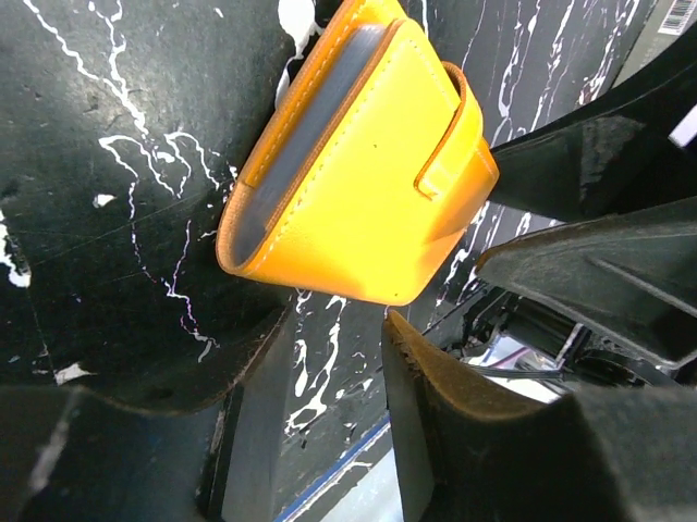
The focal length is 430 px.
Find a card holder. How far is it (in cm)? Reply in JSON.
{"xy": [368, 173], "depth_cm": 11.1}
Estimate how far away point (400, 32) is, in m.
0.09
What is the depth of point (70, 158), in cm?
7.7
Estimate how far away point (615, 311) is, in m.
0.16
